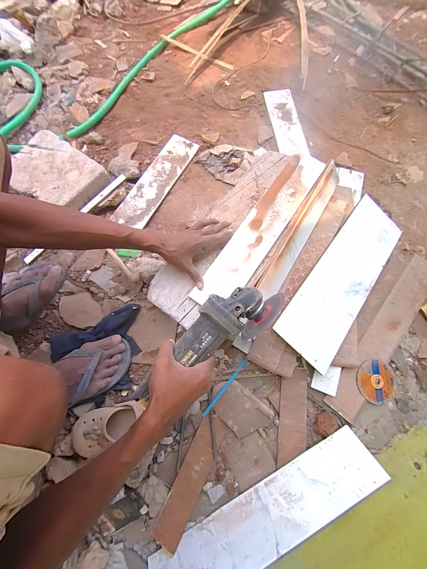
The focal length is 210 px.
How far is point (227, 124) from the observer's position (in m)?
0.716

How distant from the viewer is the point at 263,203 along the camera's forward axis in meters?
0.520

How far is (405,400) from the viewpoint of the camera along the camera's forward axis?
0.489 metres

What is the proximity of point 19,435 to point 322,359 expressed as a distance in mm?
502

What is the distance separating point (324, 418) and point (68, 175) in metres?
0.886

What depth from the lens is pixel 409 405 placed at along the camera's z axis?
1.612 ft

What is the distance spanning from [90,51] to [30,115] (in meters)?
0.386

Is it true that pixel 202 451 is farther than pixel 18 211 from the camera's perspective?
Yes

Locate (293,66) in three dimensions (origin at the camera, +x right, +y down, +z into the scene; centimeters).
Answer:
(28.9, -79.0, 75.3)

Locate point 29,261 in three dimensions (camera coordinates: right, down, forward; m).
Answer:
(-0.499, -0.063, 0.565)

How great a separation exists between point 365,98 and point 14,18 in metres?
1.362

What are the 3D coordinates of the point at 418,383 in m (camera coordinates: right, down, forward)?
(0.505, 0.243, 0.511)

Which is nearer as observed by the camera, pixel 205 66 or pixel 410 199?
pixel 410 199

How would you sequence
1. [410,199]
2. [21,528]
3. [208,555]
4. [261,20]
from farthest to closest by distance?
[261,20]
[410,199]
[208,555]
[21,528]

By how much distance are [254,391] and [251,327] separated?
25.5cm

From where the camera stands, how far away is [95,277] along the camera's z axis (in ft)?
1.856

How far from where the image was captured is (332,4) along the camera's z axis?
31.85 inches

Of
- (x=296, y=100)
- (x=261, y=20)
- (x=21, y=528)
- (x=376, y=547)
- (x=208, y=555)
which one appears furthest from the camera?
(x=261, y=20)

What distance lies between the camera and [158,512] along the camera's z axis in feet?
1.416

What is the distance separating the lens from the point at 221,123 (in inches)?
28.32

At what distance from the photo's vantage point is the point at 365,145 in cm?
70.6

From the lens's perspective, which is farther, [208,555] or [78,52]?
[78,52]

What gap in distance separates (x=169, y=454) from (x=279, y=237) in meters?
0.565
